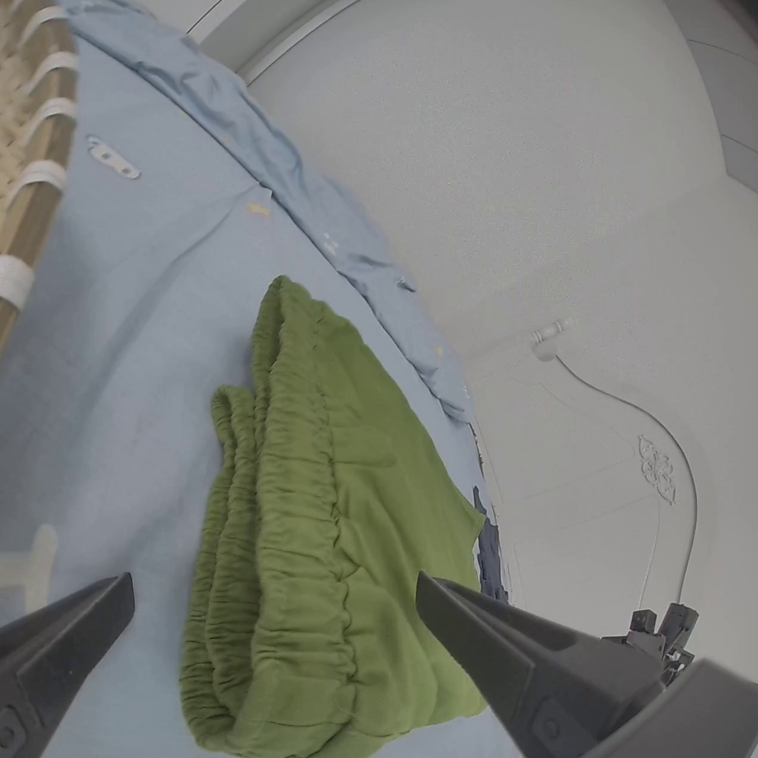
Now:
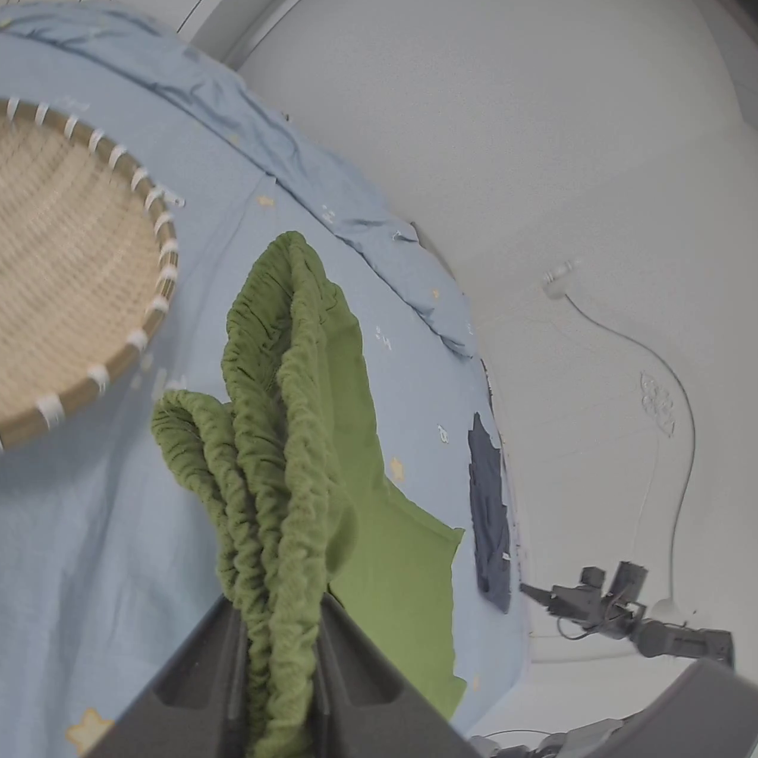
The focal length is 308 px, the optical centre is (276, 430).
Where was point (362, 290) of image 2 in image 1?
[369, 342]
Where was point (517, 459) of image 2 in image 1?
[509, 535]
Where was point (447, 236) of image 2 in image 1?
[432, 293]
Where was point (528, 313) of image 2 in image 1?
[517, 375]
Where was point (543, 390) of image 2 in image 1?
[537, 459]
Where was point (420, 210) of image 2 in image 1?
[406, 264]
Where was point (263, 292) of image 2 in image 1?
moved
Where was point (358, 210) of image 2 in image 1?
[364, 246]
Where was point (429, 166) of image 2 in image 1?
[420, 220]
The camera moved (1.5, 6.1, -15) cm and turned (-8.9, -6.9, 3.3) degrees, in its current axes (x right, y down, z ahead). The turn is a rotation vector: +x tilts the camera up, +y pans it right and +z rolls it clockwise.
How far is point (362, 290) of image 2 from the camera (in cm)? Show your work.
In image 1: (369, 342)
Lens distortion: too large to triangulate
Depth ≈ 53.6 cm
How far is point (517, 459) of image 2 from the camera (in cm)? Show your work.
In image 1: (509, 535)
Lens distortion: too large to triangulate
Depth ≈ 88.0 cm
